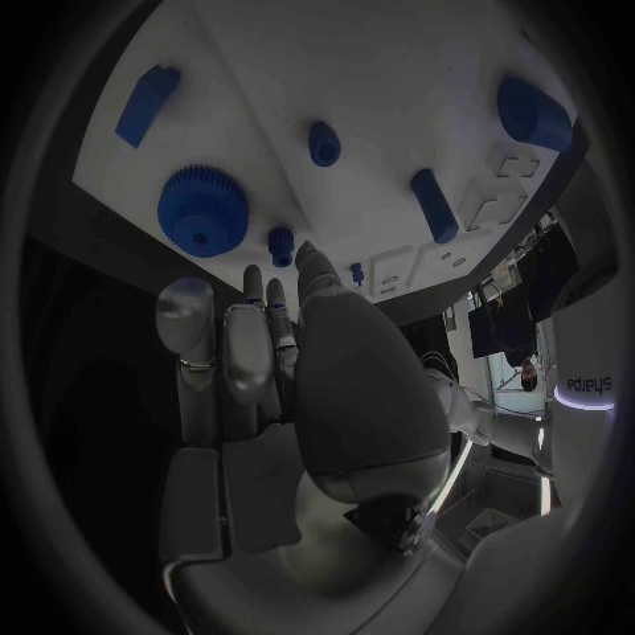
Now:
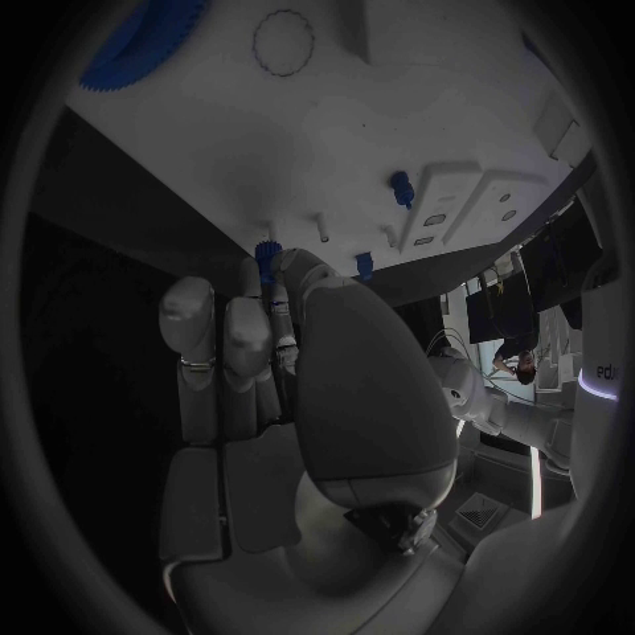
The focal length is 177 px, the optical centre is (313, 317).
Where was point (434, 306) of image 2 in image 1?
[438, 323]
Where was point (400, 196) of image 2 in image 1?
[354, 279]
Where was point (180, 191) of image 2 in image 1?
[229, 282]
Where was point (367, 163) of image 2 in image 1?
[332, 264]
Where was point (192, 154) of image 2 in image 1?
[238, 270]
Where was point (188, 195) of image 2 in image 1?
[233, 284]
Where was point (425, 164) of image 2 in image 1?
[371, 256]
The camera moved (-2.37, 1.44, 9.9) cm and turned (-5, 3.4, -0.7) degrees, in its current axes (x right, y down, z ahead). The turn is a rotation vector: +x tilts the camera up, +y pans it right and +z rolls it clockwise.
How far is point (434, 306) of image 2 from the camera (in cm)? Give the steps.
Match in image 1: (438, 323)
Lens distortion: too large to triangulate
Depth by eye ≈ 147.9 cm
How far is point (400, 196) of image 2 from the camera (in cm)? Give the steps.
Match in image 1: (354, 279)
Lens distortion: too large to triangulate
Depth by eye ≈ 10.6 cm
